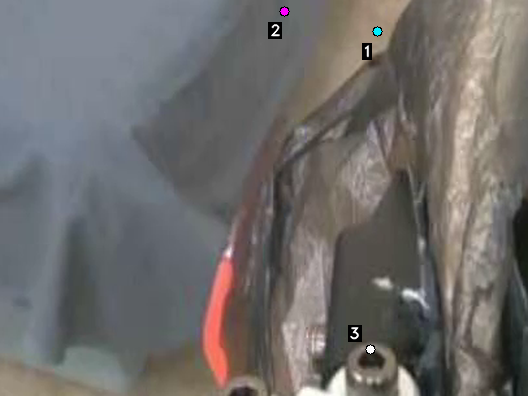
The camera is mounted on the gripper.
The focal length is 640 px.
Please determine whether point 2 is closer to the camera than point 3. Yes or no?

No.

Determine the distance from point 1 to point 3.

968 millimetres.

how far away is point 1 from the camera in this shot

1029 millimetres.

